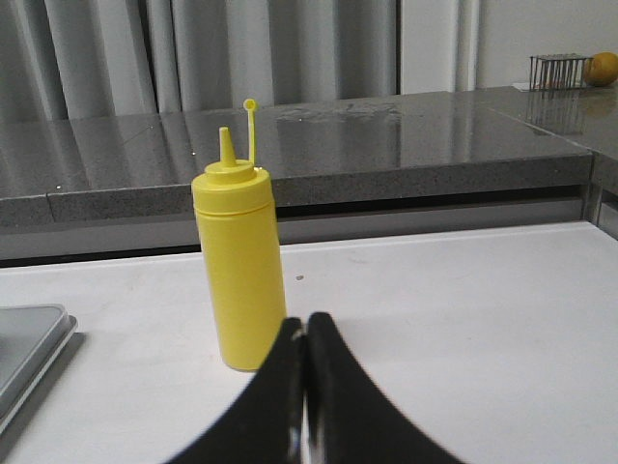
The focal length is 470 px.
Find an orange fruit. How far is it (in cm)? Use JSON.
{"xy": [602, 68], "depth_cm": 98.5}
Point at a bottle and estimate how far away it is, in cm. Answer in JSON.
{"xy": [233, 192], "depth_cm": 34.1}
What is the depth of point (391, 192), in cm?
59.3
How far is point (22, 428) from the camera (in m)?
0.362
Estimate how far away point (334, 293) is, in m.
0.507
